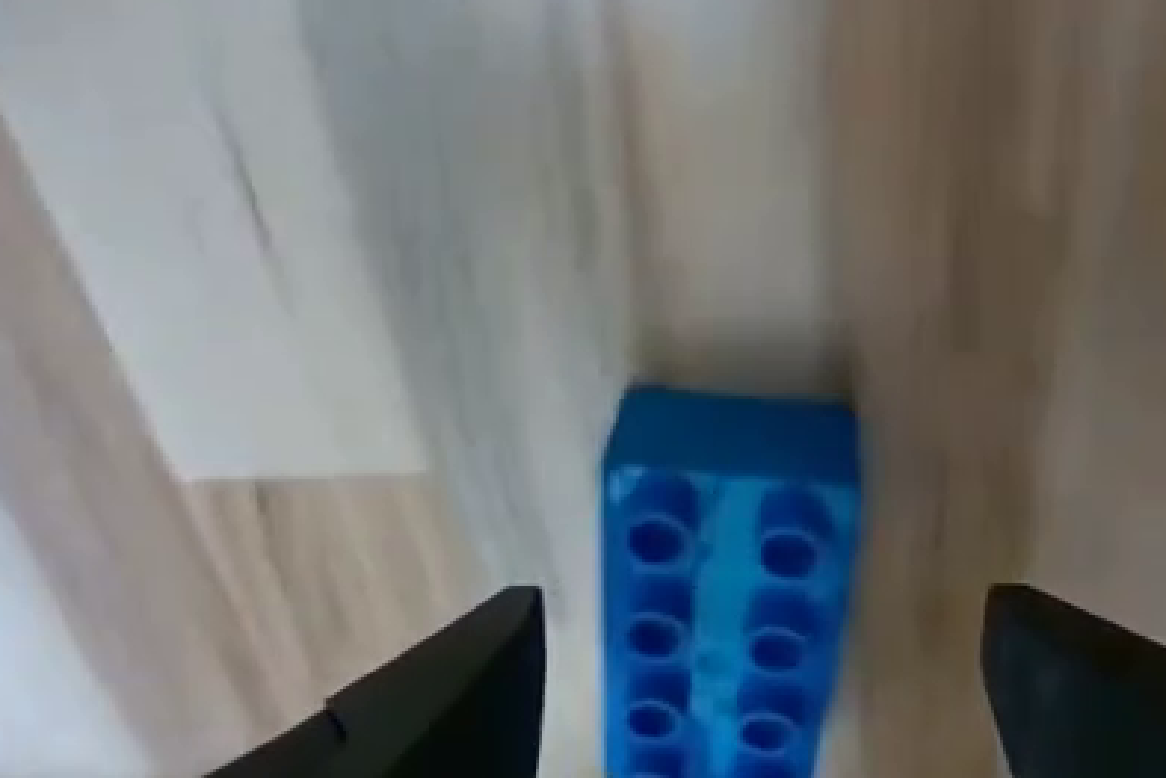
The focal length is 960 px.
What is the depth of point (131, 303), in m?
0.132
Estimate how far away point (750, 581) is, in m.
0.122
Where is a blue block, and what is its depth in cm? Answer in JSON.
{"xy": [729, 471], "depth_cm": 11.5}
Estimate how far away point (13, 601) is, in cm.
17.2
